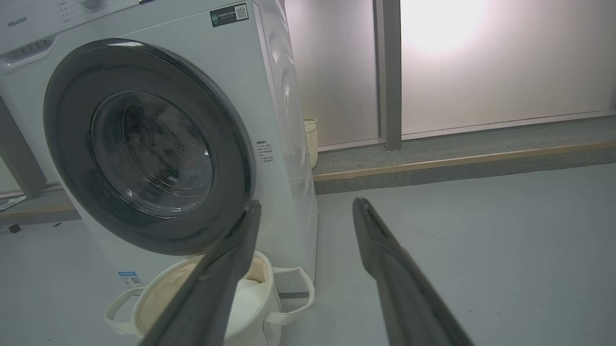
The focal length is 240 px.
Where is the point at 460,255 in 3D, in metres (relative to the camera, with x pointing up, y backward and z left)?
(-0.262, -0.728, -0.478)

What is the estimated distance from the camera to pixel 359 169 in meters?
1.185

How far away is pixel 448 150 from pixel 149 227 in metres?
1.295

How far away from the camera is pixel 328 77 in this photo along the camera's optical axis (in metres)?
1.292

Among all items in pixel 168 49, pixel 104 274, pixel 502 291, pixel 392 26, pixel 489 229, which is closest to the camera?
pixel 168 49

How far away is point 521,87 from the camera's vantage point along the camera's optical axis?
1.233 m

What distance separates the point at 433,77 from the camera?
4.123 feet

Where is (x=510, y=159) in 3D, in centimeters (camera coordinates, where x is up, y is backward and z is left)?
(5.5, -108.9, -95.6)

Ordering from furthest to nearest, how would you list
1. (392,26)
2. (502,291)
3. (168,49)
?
(392,26) > (502,291) > (168,49)

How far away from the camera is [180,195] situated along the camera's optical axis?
646 millimetres

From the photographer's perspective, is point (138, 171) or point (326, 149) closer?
point (138, 171)

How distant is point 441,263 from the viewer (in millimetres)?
717

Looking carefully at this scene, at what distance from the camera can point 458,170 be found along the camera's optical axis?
3.712ft

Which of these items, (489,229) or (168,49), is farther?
(489,229)

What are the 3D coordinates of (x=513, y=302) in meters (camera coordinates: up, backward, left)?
(-0.323, -0.556, -0.507)

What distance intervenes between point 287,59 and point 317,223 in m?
0.644

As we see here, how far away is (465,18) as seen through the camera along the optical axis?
1.120m

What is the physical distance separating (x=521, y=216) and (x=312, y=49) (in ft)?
3.837

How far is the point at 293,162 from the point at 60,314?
97.1 centimetres

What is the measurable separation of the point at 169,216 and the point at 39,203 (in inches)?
69.65

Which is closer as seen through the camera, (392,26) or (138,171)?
(138,171)

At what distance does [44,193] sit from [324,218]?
2.137 m

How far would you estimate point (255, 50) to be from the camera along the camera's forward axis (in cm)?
42.4
